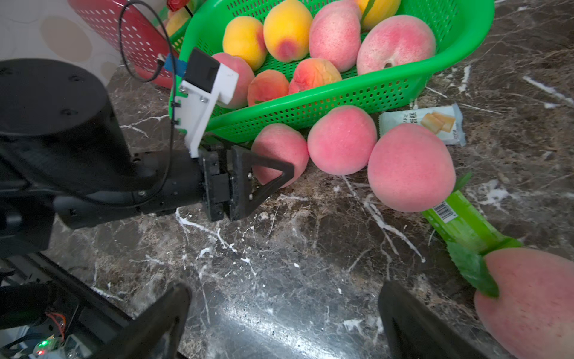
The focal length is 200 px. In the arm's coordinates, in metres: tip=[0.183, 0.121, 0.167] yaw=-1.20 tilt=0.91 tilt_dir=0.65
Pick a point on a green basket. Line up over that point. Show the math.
Green basket: at (459, 20)
Going straight down, the gripper lands at: (333, 278)
Error right in the image ≈ 0.151 m
Error up in the image ≈ 0.217 m
Image right, in the arm's axes = (cos(yaw), sin(yaw)) = (cos(-1.20), sin(-1.20)) = (0.362, -0.932)
Image up, in the arm's axes = (-sin(yaw), cos(yaw)) = (0.932, 0.362)
Move = error right * image right + error up * image up = 0.151 * (0.362, -0.932) + 0.217 * (0.932, 0.362) = (0.257, -0.062) m
Goal = tip + move = (0.183, 0.121) + (0.257, -0.062) = (0.440, 0.059) m
Length of the move = sqrt(0.257^2 + (-0.062)^2) = 0.264 m
Lined up already (within 0.02 m)? 0.264 >= 0.02, so no
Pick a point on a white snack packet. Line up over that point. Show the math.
White snack packet: at (441, 118)
Going straight down, the gripper lands at: (333, 278)
Error right in the image ≈ 0.141 m
Error up in the image ≈ 0.162 m
Image right, in the arm's axes = (cos(yaw), sin(yaw)) = (cos(-1.20), sin(-1.20)) = (0.362, -0.932)
Image up, in the arm's axes = (-sin(yaw), cos(yaw)) = (0.932, 0.362)
Move = error right * image right + error up * image up = 0.141 * (0.362, -0.932) + 0.162 * (0.932, 0.362) = (0.202, -0.073) m
Goal = tip + move = (0.183, 0.121) + (0.202, -0.073) = (0.385, 0.048) m
Length of the move = sqrt(0.202^2 + (-0.073)^2) = 0.215 m
Lined up already (within 0.02 m)? 0.215 >= 0.02, so no
